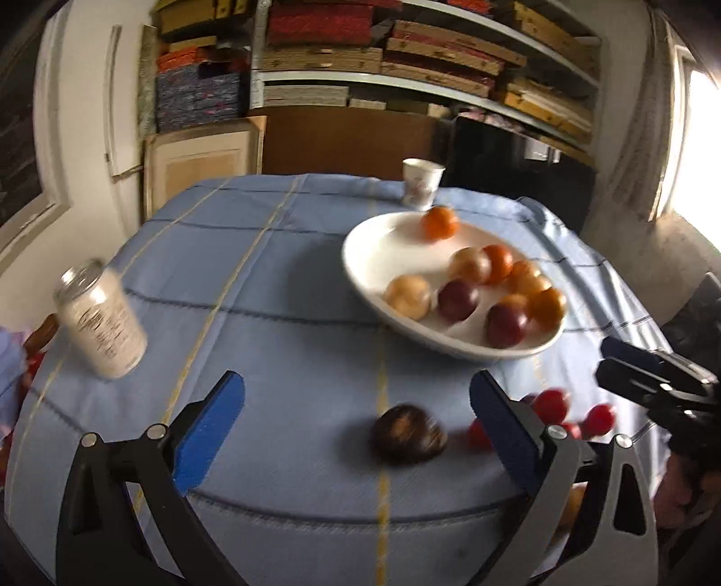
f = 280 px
<question>Which is closer to the camera if you compare point (x=342, y=219) and the dark round fruit at (x=408, y=433)? Tell me briefly.</question>
<answer>The dark round fruit at (x=408, y=433), I think.</answer>
<question>Which is closer to the camera if you compare point (x=371, y=453) and point (x=283, y=528)? Tell me briefly.</question>
<answer>Point (x=283, y=528), I think.</answer>
<question>Which is closer to the camera if you compare point (x=193, y=505) and point (x=148, y=123)? Tell me briefly.</question>
<answer>Point (x=193, y=505), I think.</answer>
<question>Which is closer to the camera if you compare point (x=402, y=531) and point (x=295, y=159)? Tell me briefly.</question>
<answer>Point (x=402, y=531), I think.</answer>
